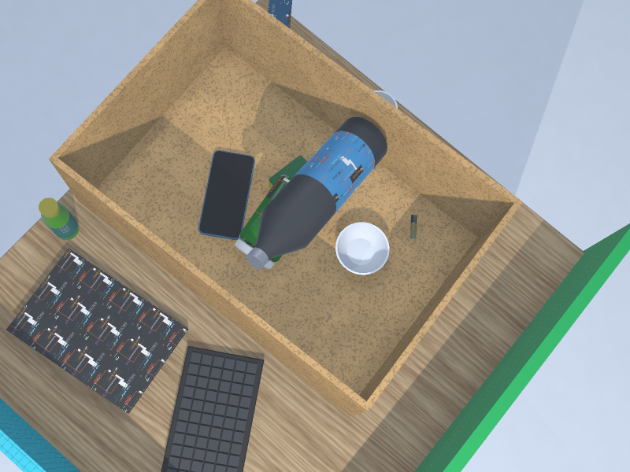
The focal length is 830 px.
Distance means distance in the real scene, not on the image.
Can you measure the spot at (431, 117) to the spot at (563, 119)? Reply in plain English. They're about 1.4 feet apart.
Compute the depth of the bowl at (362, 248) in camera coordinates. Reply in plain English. I'd estimate 4.8 feet.
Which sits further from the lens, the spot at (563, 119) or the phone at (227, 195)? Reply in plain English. The spot at (563, 119).
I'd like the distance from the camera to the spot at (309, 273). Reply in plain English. About 4.7 feet from the camera.
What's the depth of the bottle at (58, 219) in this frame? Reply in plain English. Depth: 4.4 feet.
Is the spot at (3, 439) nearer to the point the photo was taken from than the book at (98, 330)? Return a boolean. true
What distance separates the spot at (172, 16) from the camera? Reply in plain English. About 8.4 feet from the camera.
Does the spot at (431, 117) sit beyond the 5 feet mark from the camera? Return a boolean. true
